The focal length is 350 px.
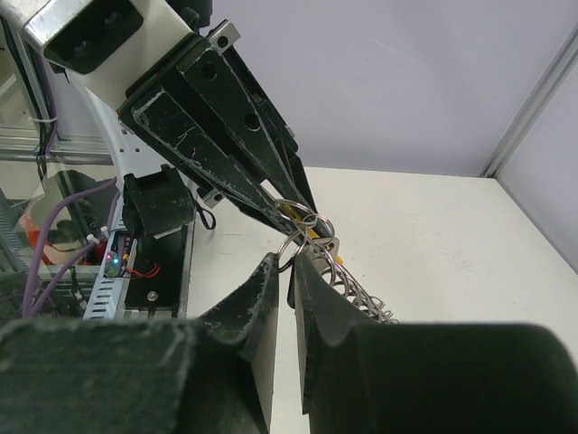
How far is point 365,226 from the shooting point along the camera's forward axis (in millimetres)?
654

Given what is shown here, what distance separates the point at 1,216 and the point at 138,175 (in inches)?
25.31

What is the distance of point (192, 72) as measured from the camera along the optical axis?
16.9cm

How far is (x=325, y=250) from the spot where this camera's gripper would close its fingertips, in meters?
0.04

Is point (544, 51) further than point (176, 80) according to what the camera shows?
Yes

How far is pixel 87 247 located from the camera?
0.51 m

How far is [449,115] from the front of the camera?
30.72 inches

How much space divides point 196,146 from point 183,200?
275mm

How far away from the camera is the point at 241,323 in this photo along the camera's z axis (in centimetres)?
7.7

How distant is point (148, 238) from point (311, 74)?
1.428ft

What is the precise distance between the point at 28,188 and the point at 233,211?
1.612 feet

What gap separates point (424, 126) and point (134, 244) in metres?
0.65

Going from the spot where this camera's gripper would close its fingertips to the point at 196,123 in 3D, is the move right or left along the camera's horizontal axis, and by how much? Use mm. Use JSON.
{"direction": "left", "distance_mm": 47}

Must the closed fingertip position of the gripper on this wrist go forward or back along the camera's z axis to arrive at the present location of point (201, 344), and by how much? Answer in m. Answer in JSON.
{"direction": "back", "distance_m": 0.113}

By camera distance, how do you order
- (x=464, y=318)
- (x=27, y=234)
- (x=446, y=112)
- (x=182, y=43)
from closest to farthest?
(x=182, y=43)
(x=464, y=318)
(x=446, y=112)
(x=27, y=234)

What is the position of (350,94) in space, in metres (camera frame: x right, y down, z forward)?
(0.124, -0.256, 0.719)

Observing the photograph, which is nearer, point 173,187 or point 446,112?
point 173,187

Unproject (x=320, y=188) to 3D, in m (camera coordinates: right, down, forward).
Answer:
(0.060, -0.063, 0.716)

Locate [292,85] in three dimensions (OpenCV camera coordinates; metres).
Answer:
(0.003, -0.264, 0.692)

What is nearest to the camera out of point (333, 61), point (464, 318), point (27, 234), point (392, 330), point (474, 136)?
point (392, 330)

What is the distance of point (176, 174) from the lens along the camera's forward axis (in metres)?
0.45

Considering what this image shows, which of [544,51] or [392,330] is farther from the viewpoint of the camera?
[544,51]

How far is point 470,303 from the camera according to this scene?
1.836ft

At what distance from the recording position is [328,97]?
2.358 feet

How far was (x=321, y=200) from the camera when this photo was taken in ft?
2.26

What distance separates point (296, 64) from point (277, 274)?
62.7cm

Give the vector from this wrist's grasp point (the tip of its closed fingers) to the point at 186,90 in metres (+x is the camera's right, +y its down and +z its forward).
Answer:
(-0.051, -0.083, 0.029)
